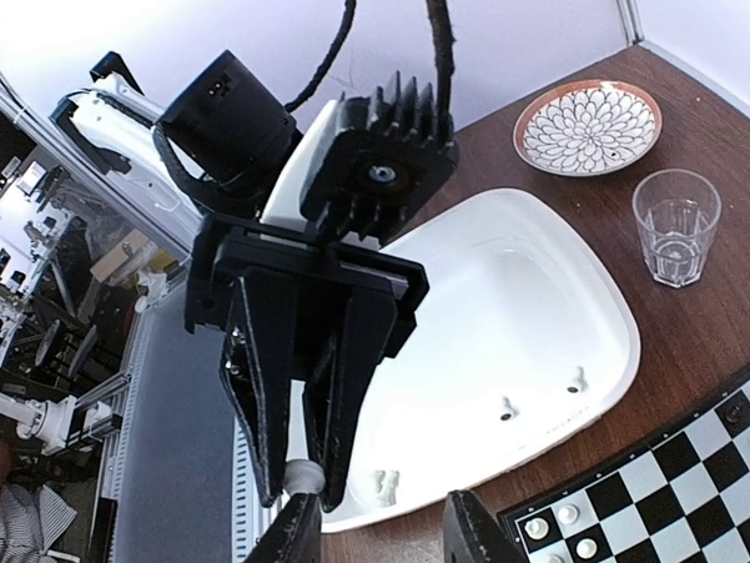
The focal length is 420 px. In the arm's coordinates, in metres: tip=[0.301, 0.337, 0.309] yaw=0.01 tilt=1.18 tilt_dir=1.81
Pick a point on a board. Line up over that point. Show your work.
Board: pixel (673, 513)
Spot straight below the gripper: (550, 550)
Offset right in the picture ≈ 0.103 m
Offset up in the picture ≈ 0.003 m
Picture right, in the arm's axes = (cos(yaw), sin(yaw)) = (cos(0.01), sin(0.01)) = (1.000, 0.010)
Picture up, in the arm's axes = (-sin(yaw), cos(yaw)) = (-0.010, 1.000)
Move = offset right * picture right + offset up * picture up = 0.103 * (1.000, 0.010) + 0.003 * (-0.010, 1.000) = (0.103, 0.004) m
New position = tip + move = (0.301, 0.337) + (0.103, 0.004) = (0.404, 0.341) m
Distance to move = sqrt(0.103^2 + 0.004^2) = 0.103 m
Lined up already (within 0.02 m)? 0.103 >= 0.02, so no
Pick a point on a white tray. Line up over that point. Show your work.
White tray: pixel (523, 307)
Spot straight below the gripper: (550, 550)
Offset right in the picture ≈ 0.018 m (measured in the arm's xy plane; from this camera angle, the point appears left of the landing spot)
Offset up in the picture ≈ 0.246 m
Picture right, in the arm's axes = (cos(yaw), sin(yaw)) = (cos(0.01), sin(0.01)) = (1.000, 0.010)
Picture up, in the arm's axes = (-sin(yaw), cos(yaw)) = (-0.010, 1.000)
Move = offset right * picture right + offset up * picture up = 0.018 * (1.000, 0.010) + 0.246 * (-0.010, 1.000) = (0.016, 0.246) m
New position = tip + move = (0.301, 0.337) + (0.016, 0.246) = (0.317, 0.583) m
Distance to move = sqrt(0.016^2 + 0.246^2) = 0.247 m
Lined up already (within 0.02 m)? 0.247 >= 0.02, so no
